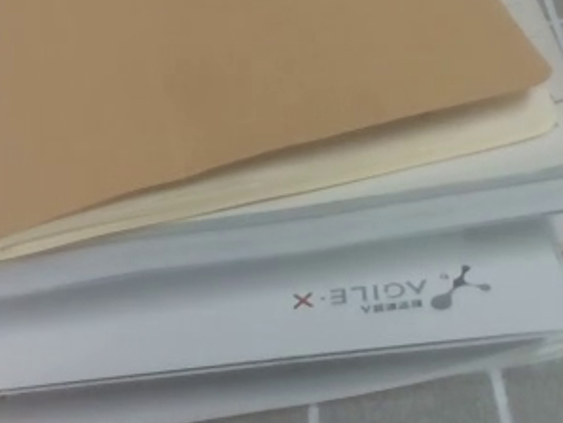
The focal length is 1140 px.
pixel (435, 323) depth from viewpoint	0.27 m.
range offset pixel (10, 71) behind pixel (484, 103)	0.04 m.
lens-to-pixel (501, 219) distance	0.27 m.
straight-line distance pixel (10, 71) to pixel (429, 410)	0.14 m.
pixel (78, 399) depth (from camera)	0.29 m.
